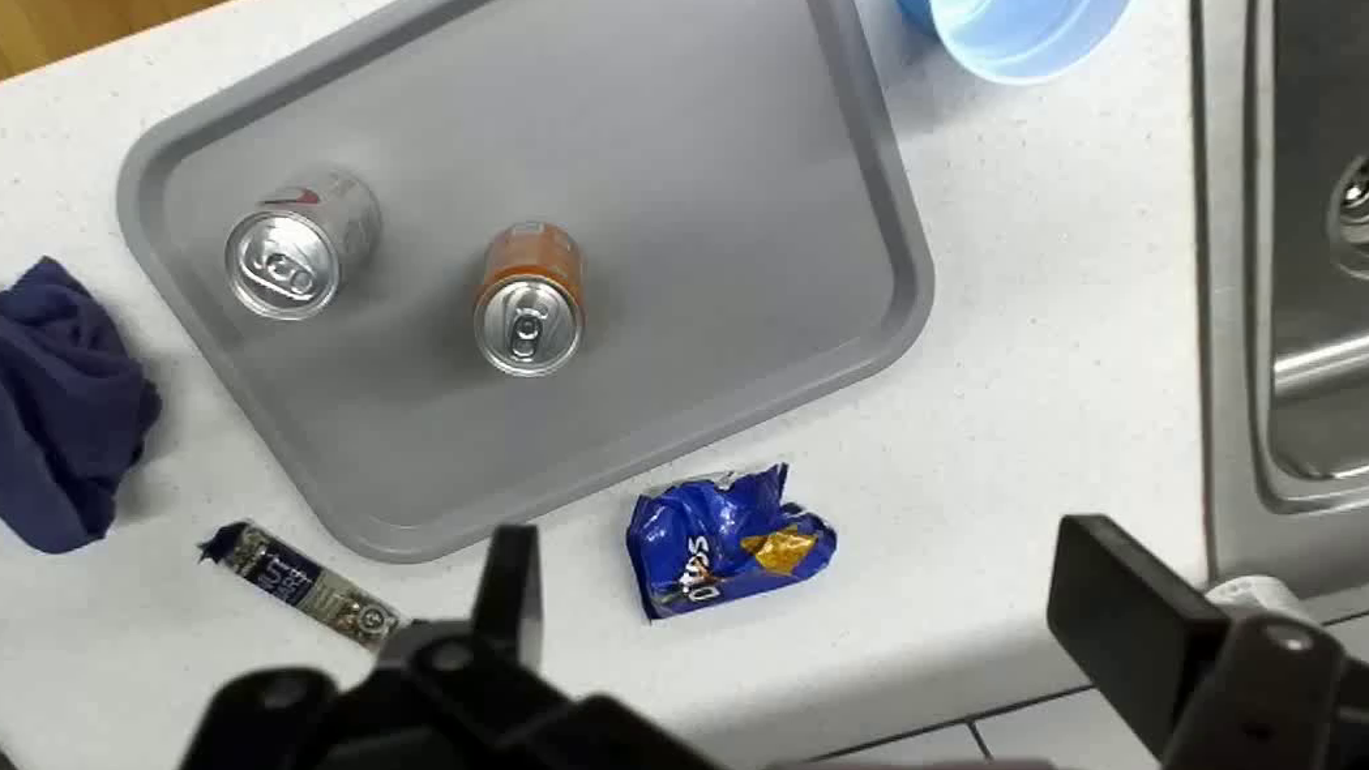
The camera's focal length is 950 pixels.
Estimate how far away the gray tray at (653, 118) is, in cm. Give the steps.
Actual size ≈ 41.3 cm
Opposite edges: (213, 364), (876, 85)
Size in the image = √((876 − 213)² + (364 − 85)²) = 719 px
Distance from the camera = focal length × actual size ÷ size in the image = 950 × 41.3 ÷ 719 = 54.6 cm
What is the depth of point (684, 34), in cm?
51.4
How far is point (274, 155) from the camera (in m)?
0.531
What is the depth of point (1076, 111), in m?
0.545
